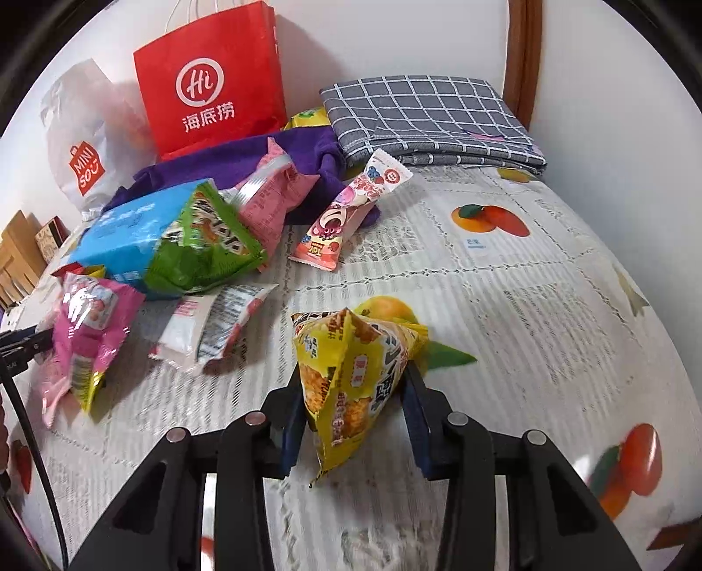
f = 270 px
* **the surface at x=406, y=77 distance from viewpoint:** 35.8 centimetres
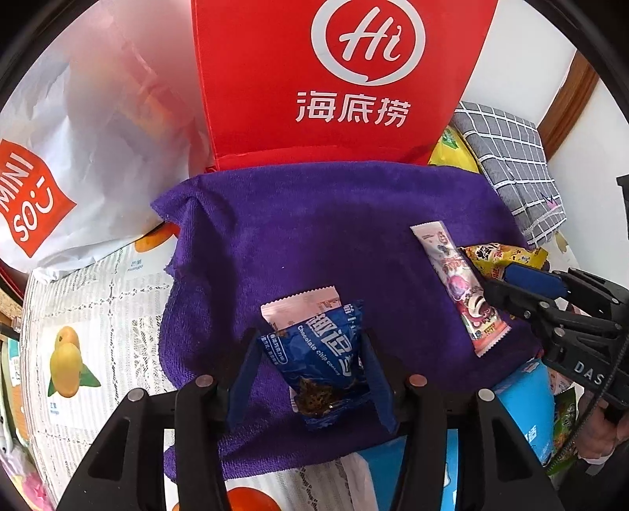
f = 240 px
* **the surface at x=184, y=307 distance from viewpoint:** 12.1 centimetres
